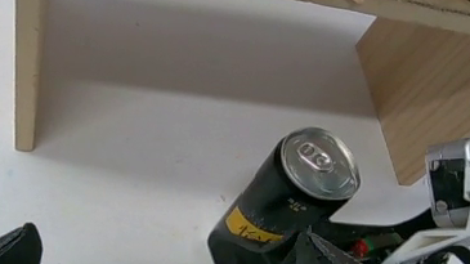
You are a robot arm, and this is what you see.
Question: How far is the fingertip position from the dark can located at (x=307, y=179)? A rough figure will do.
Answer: 0.18 m

